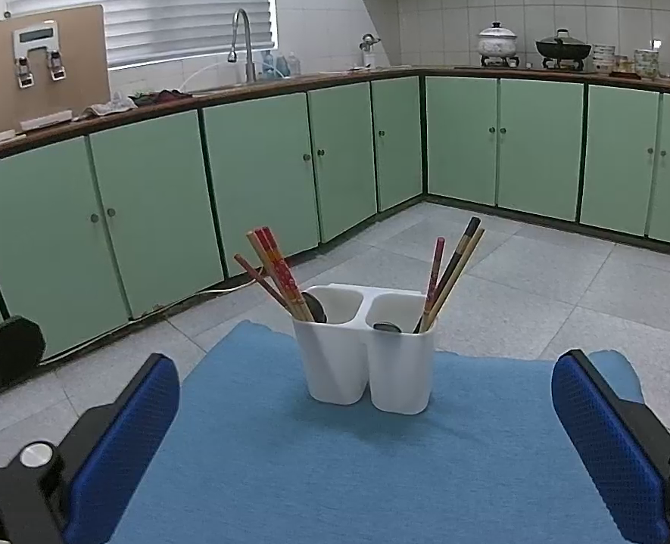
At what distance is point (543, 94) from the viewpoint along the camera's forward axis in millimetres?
1929

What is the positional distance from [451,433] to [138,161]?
1350 millimetres

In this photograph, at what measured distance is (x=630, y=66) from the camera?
1708mm

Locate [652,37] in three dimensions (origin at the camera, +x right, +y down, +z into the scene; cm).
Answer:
(165.9, -119.3, 178.1)

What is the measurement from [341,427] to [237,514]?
0.15 meters

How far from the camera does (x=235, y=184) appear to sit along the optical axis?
172.7 cm

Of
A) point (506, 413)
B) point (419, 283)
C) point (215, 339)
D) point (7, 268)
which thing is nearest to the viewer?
point (506, 413)

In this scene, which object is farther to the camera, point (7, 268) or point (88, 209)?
point (88, 209)

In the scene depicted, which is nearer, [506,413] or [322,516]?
[322,516]

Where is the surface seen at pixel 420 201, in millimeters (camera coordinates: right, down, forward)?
(503, -412, 2687)

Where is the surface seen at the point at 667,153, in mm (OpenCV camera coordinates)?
(1441, -482, 1593)

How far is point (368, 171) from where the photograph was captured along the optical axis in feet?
7.36

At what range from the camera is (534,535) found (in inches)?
13.31

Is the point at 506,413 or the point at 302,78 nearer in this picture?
the point at 506,413

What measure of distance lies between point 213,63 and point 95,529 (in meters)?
2.28

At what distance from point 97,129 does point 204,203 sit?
1.643 ft

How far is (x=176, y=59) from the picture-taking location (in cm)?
190.7

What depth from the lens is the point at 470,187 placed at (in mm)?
2445

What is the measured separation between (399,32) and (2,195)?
2.71 metres

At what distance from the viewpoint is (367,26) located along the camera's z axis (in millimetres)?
2690

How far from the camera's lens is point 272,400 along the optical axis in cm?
54.6

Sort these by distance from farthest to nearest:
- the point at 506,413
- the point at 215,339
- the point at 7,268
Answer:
the point at 215,339 → the point at 7,268 → the point at 506,413

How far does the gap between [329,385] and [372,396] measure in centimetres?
5.1
